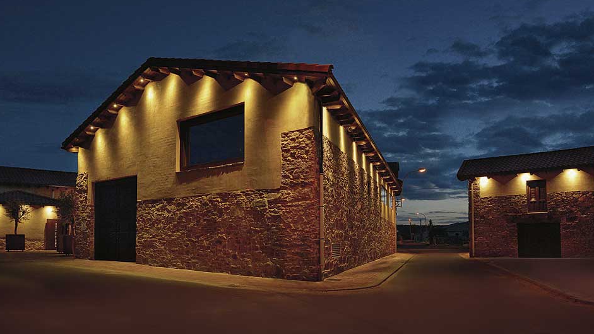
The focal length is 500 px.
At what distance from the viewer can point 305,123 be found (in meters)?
13.2

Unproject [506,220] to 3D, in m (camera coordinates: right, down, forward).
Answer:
(12.50, 3.16, 30.31)

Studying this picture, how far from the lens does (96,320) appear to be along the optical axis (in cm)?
674

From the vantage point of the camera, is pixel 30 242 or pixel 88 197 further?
pixel 30 242

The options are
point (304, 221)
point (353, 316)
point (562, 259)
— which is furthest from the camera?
point (562, 259)

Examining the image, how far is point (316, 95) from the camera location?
13521 mm

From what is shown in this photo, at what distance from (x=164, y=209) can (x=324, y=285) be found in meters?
7.25

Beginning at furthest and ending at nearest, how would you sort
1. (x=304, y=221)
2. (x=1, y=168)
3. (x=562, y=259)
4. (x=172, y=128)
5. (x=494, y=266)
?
(x=1, y=168) > (x=562, y=259) > (x=494, y=266) > (x=172, y=128) > (x=304, y=221)

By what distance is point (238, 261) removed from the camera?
1416 cm

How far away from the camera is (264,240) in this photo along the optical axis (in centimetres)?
1360

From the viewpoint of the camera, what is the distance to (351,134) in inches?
719

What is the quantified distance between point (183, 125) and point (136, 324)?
1069 centimetres

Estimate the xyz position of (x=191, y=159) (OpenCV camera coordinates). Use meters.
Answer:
(-3.48, -0.25, 16.37)

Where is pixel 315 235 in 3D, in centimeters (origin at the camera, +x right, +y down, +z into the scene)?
(46, 175, 1276)

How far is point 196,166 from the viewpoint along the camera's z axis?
15913 mm

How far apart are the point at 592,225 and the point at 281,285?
77.4 feet

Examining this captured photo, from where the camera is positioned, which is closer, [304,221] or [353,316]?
[353,316]

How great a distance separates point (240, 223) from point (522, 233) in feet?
72.4

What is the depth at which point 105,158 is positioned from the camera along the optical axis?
772 inches

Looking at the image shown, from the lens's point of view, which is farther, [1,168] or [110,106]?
[1,168]

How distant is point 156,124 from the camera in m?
17.3

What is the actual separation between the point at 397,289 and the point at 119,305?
6.07 m

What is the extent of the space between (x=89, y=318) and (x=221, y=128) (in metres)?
9.27
